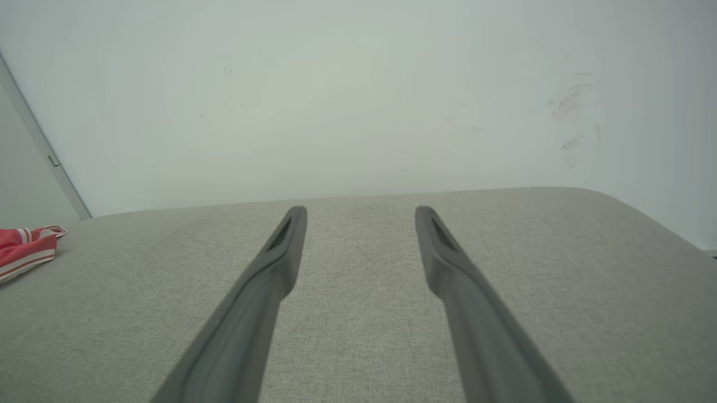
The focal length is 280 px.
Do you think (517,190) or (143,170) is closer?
(517,190)

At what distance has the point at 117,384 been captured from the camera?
219mm

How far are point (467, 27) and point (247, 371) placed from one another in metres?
0.65

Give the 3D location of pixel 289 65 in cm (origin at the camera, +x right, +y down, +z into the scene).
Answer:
(-14.9, -29.4, 59.8)

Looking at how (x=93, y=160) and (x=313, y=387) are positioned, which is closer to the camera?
(x=313, y=387)

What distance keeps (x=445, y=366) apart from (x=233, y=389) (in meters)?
0.20

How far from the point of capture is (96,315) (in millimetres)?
289

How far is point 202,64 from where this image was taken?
0.62m

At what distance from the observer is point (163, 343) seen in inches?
9.83

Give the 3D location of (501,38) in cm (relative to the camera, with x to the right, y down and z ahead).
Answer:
(28.7, -31.7, 52.8)

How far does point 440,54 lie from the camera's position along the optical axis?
1.814ft

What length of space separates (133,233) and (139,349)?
29.8 centimetres

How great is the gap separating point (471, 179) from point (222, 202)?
678mm

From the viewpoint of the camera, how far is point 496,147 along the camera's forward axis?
616mm

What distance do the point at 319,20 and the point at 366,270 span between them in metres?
0.52

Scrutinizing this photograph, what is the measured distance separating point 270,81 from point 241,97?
0.08 meters

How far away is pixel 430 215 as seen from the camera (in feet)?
0.33

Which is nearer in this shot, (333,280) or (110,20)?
(333,280)

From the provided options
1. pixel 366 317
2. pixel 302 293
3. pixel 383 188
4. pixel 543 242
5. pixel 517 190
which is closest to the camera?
pixel 366 317

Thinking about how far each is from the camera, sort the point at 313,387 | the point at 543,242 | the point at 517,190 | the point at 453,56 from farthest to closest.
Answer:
the point at 453,56
the point at 517,190
the point at 543,242
the point at 313,387

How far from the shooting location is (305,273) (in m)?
0.31

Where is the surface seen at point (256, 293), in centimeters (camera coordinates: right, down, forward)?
(-2.7, 2.5, 7.2)

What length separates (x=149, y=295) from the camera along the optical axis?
308mm
